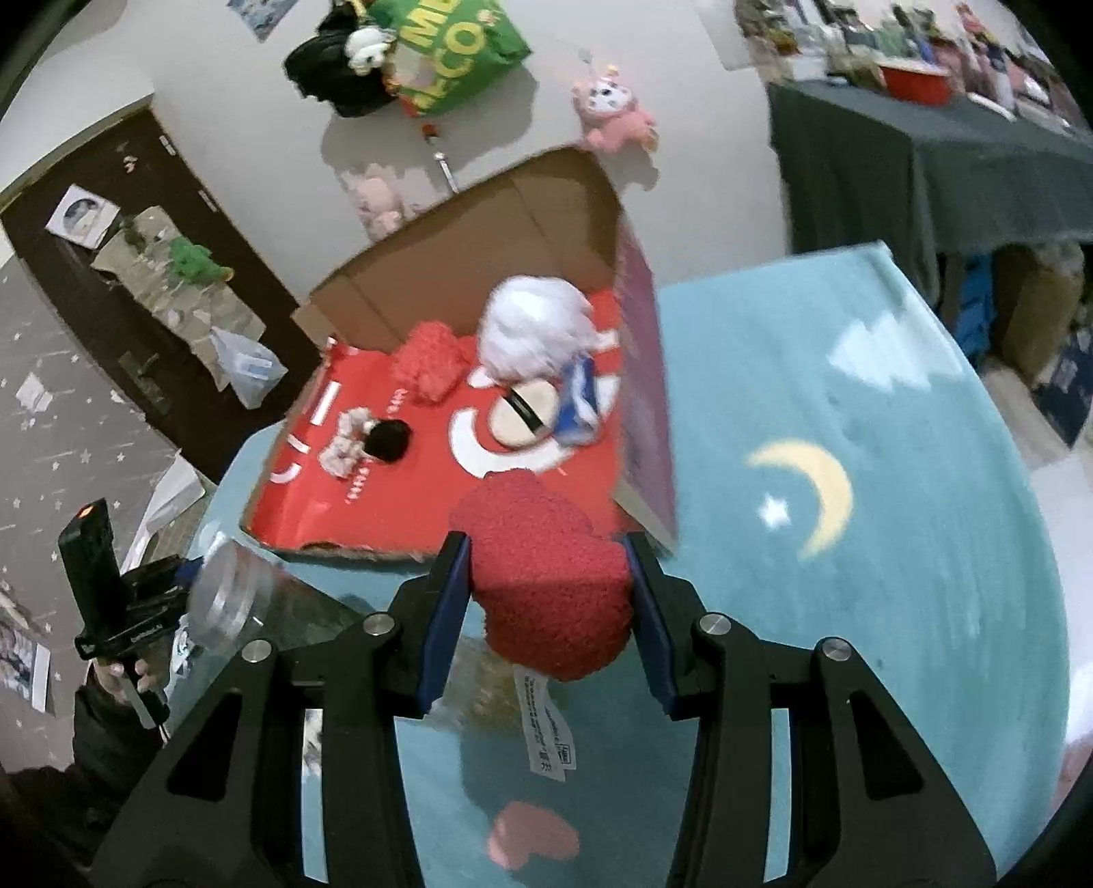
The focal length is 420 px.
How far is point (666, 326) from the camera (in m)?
0.30
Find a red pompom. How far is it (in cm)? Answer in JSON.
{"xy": [430, 365], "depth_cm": 34.6}
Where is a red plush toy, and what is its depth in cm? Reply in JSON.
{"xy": [552, 587], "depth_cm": 9.5}
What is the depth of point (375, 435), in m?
0.33
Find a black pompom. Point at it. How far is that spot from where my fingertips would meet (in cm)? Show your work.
Where the fingertips would meet: pixel (546, 552), depth ≈ 12.9 cm
Black pompom: pixel (389, 442), depth ≈ 33.0 cm
Forward = object depth - fingertip depth = 33.0 - 12.9 = 20.1 cm
Right of the fingertips ≈ -12.7 cm
Down from the fingertips ≈ -3.1 cm
Straight-line distance = √(forward² + right² + down²) = √(20.1² + (-12.7)² + (-3.1)²) = 24.0 cm
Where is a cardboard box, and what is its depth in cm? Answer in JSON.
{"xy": [548, 217], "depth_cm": 31.3}
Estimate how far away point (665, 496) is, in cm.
19.0
